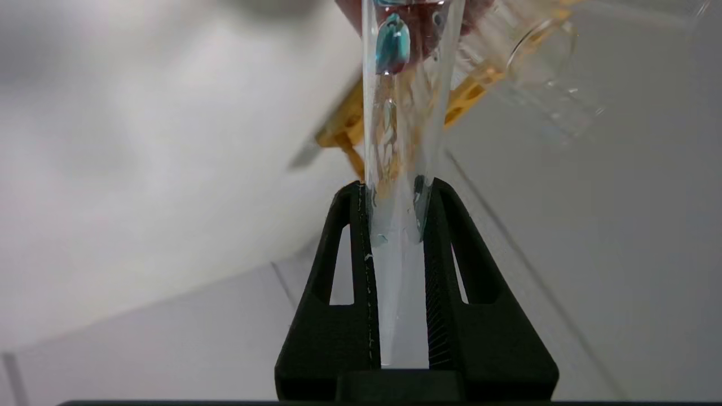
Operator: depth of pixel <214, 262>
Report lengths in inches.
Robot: About 22.7 inches from the camera.
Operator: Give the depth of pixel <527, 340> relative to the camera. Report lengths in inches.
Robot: About 4.1 inches from the camera.
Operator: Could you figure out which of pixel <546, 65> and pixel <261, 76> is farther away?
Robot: Probably pixel <546, 65>.
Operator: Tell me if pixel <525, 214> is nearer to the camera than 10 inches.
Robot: no
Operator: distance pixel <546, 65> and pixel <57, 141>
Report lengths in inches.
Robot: Around 19.0 inches, point to point.
